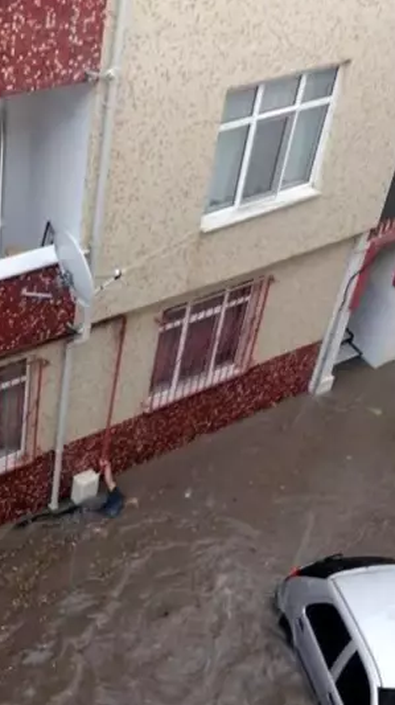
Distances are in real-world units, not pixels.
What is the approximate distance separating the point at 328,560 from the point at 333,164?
4.11m

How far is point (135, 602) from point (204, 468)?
2.16 m

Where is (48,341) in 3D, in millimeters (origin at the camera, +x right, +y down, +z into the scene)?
(-1439, -101, 9898)

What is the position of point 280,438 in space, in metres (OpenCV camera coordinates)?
(1.03, 1.07, 12.95)

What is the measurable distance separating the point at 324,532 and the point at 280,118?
4.64m

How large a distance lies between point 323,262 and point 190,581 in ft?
13.3

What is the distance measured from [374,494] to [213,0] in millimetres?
6240

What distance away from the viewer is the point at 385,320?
14.0 m

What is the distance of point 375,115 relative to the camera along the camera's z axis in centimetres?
1100

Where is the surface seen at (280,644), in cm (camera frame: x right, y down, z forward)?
(84, 296, 1046)

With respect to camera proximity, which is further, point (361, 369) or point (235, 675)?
point (361, 369)

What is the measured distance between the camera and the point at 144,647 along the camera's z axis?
10.2 metres

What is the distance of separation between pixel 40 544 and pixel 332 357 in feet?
15.3

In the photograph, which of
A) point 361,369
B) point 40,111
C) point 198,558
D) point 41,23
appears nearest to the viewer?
point 41,23

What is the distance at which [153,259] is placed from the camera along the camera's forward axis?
10.1 meters

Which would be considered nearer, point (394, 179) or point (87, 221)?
point (87, 221)

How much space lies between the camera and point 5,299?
8.99 metres

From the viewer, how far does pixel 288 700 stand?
995 cm

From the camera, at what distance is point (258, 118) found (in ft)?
33.3

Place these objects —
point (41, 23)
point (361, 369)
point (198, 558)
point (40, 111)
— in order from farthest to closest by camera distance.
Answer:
1. point (361, 369)
2. point (198, 558)
3. point (40, 111)
4. point (41, 23)

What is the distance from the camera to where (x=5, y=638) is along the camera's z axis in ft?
33.0

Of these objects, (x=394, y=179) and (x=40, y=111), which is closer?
(x=40, y=111)

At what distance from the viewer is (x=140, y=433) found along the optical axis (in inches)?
468
